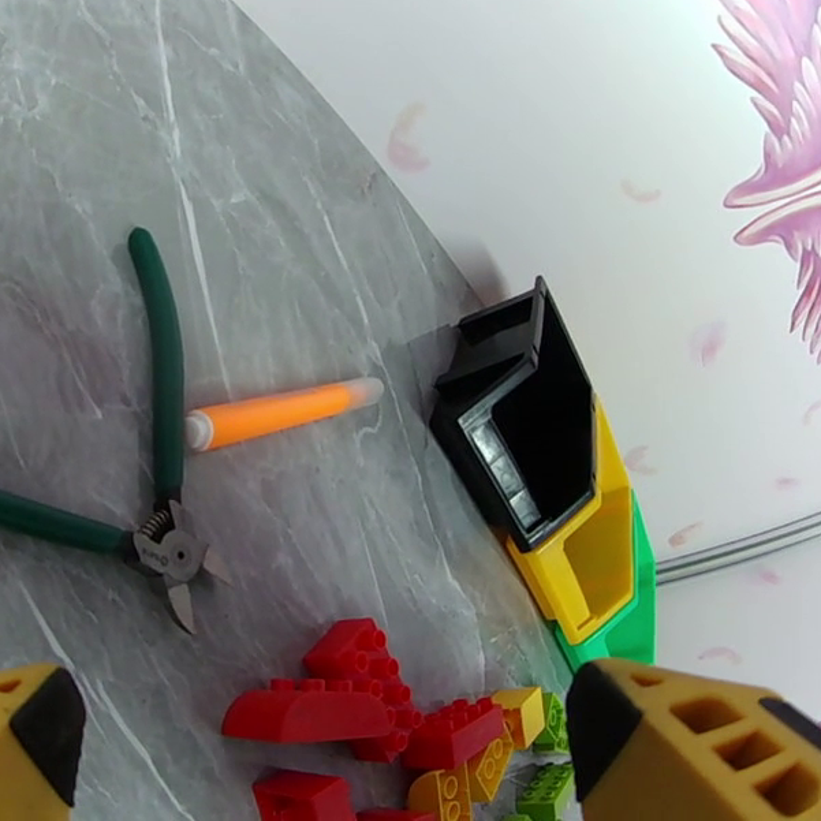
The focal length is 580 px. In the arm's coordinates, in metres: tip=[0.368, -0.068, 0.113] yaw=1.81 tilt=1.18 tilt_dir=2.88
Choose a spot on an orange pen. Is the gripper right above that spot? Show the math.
Orange pen: pixel (276, 411)
Where the gripper would land: (72, 673)
Gap right in the image ≈ 0.072 m
Gap up in the image ≈ 0.113 m
Image right, in the arm's axes = (cos(yaw), sin(yaw)) = (cos(1.81), sin(1.81)) = (-0.237, 0.972)
Image up, in the arm's axes = (-sin(yaw), cos(yaw)) = (-0.972, -0.237)
Move = gap right × image right + gap up × image up = 0.072 × (-0.237, 0.972) + 0.113 × (-0.972, -0.237) = (-0.127, 0.043) m
New position = tip + move = (0.368, -0.068) + (-0.127, 0.043) = (0.241, -0.025) m
Distance to move = √((-0.127)² + 0.043²) = 0.134 m
Lined up (within 0.02 m)? 0.134 ≥ 0.02, so no
